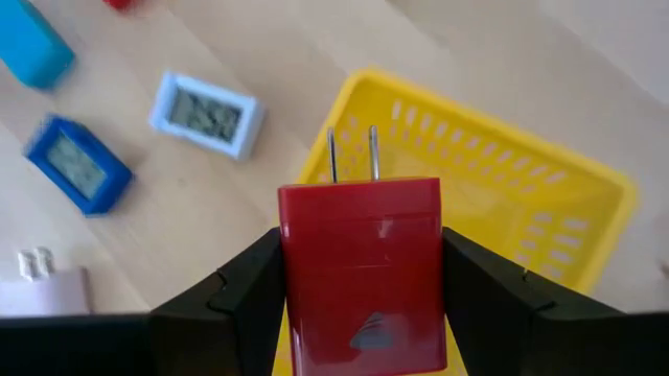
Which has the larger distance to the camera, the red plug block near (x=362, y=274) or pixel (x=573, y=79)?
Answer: pixel (x=573, y=79)
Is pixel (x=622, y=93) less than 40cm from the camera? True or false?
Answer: true
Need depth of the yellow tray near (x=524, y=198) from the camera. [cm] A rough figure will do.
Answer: 17cm
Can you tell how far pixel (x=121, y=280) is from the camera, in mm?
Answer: 217mm
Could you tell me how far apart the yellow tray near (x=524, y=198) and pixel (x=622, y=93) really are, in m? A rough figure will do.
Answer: 0.07m
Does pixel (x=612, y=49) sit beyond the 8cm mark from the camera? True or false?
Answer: true
